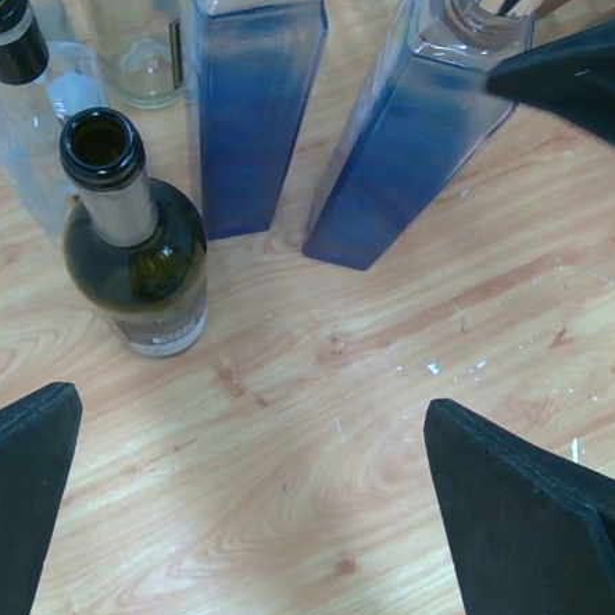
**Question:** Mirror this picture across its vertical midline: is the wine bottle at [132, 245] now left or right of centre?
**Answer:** right

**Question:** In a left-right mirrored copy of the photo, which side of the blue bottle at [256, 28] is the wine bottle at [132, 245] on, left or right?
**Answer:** right

